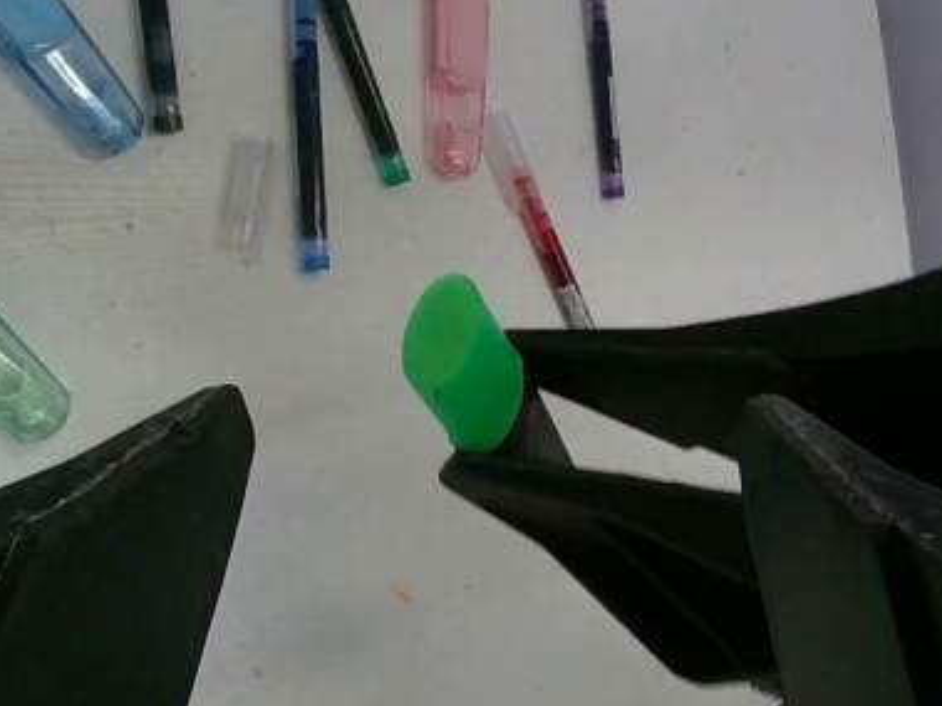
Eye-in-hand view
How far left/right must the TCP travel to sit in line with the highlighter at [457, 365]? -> left: 0.8 centimetres
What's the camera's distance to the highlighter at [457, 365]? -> 19.1 centimetres
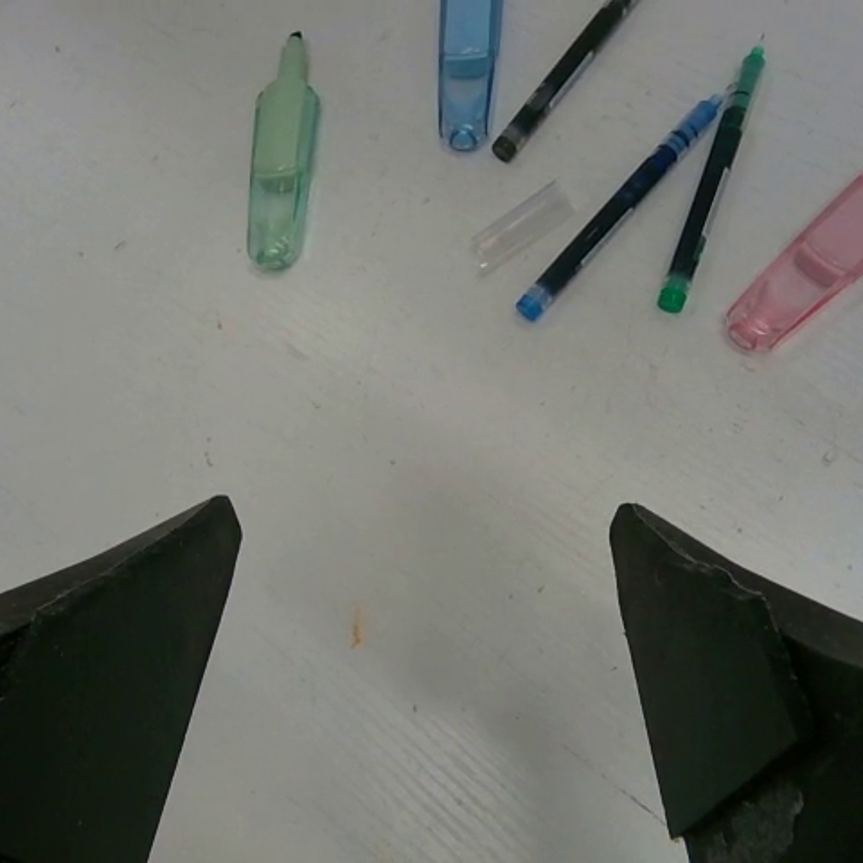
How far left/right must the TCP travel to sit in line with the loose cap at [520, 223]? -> right: 3.2 centimetres
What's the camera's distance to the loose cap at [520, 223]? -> 27.0 centimetres
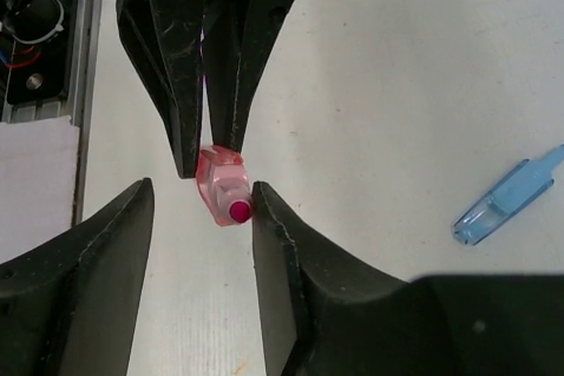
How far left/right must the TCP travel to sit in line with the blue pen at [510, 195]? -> right: 22.5 centimetres
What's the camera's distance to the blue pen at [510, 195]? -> 34.7 centimetres
